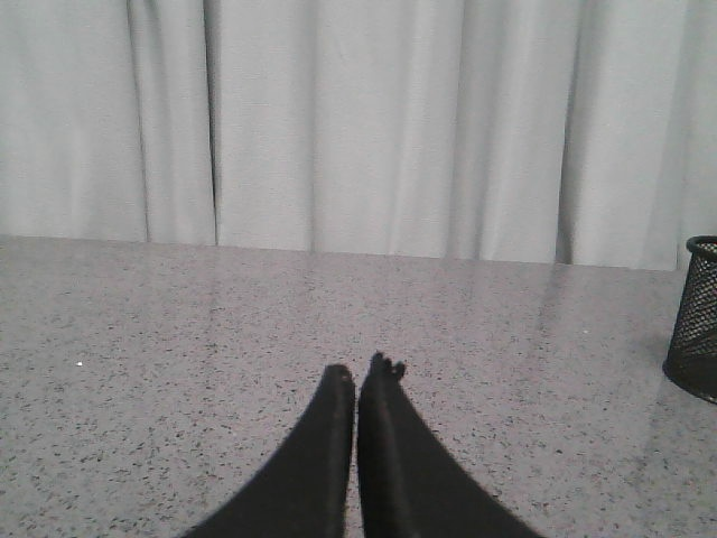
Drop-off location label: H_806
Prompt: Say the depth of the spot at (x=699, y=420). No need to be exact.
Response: 345 mm

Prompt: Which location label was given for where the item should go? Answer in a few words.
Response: H_806

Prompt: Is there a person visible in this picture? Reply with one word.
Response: No

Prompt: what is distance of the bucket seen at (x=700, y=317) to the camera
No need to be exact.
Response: 375 mm

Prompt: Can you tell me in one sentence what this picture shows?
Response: A speckled grey surface stretches back to a pale curtain, with part of a black mesh container at the right edge and dark gripper fingers at the bottom.

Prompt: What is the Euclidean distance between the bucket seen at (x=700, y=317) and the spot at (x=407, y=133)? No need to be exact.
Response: 331 mm

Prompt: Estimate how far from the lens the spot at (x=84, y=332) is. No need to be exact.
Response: 402 mm

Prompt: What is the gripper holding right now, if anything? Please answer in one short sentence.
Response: The gripper doesn't appear to be holding anything.

